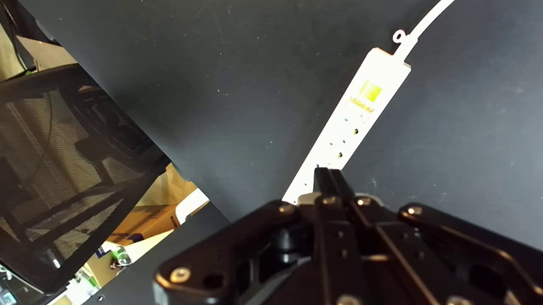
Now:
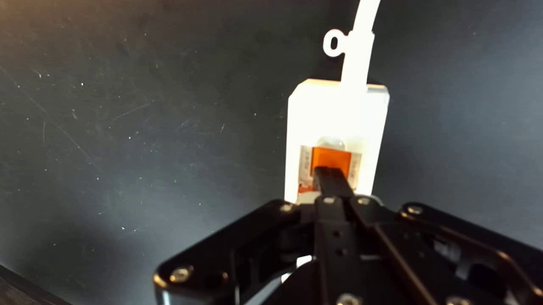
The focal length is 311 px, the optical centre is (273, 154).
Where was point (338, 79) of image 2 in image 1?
[392, 54]
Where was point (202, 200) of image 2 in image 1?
[282, 90]
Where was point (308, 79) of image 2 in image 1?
[378, 47]
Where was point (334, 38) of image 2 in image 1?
[399, 34]
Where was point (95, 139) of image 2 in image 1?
[234, 29]
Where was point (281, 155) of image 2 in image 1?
[342, 81]
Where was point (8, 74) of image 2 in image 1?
out of view
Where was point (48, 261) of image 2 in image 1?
[145, 95]
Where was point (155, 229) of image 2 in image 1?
[240, 98]
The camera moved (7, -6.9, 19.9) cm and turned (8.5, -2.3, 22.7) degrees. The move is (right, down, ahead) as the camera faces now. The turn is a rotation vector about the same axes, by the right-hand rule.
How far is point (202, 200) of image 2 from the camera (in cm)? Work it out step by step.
Same point in image 1: (282, 90)
Lens distortion: small
Without the rotation = (282, 90) rotated by (-8.5, 2.3, -22.7) degrees = (278, 135)
Disparity in x = 278 - 202 = 76 px
Pixels from centre = 278 - 273 = 5 px
Depth = (focal length * move right - pixels from centre * move ahead) / disparity = (311 * 7 - 5 * 19.9) / 76 = (2177 - 99.5) / 76 = 2077.5 / 76 = 27.3 cm
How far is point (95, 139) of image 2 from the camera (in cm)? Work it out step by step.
Same point in image 1: (234, 29)
Lens distortion: small
Without the rotation = (234, 29) rotated by (-8.5, 2.3, -22.7) degrees = (213, 100)
Disparity in x = 213 - 95 = 118 px
Pixels from centre = 213 - 273 = -60 px
Depth = (focal length * move right - pixels from centre * move ahead) / disparity = (311 * 7 - (-60) * 19.9) / 118 = (2177 - (-1194)) / 118 = 3371 / 118 = 28.6 cm
